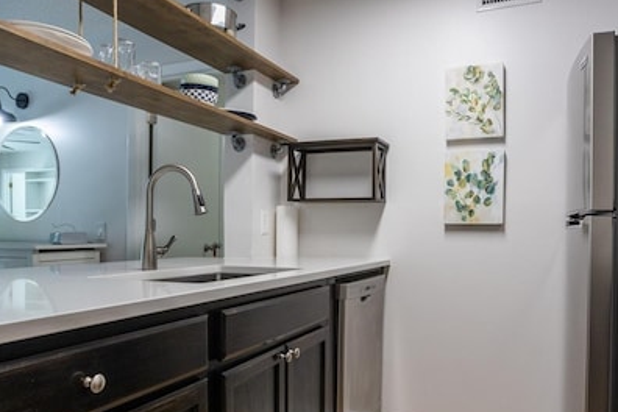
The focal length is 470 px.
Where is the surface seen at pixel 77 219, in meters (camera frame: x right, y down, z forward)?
(-1.77, 0.12, 3.73)

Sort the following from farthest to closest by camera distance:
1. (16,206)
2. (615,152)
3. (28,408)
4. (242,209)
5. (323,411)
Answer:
(16,206) > (242,209) > (323,411) > (615,152) > (28,408)

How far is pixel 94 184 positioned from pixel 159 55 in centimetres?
110

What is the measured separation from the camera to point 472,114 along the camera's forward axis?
2.35 meters

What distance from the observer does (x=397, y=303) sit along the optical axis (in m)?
2.48

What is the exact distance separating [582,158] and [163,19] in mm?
1673

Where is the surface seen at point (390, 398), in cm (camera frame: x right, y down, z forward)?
(45, 105, 245)

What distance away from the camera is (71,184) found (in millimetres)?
3753

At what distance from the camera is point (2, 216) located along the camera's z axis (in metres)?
4.21

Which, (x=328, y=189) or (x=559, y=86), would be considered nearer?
(x=559, y=86)

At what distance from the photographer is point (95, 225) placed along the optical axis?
143 inches

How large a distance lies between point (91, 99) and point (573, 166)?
3343 millimetres

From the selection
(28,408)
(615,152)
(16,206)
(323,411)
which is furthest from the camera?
(16,206)

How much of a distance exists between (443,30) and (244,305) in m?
1.89

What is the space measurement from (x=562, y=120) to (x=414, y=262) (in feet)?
3.24

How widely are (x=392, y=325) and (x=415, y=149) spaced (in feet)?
3.12

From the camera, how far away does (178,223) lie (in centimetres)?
324

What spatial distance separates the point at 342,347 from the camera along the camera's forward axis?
1.90 m

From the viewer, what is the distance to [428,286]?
7.92 ft

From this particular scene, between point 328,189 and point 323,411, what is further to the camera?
point 328,189

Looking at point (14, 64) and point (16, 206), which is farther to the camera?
point (16, 206)

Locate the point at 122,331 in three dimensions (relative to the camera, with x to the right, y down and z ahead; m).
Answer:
(-0.36, 0.25, 0.93)

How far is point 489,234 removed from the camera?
2299 mm
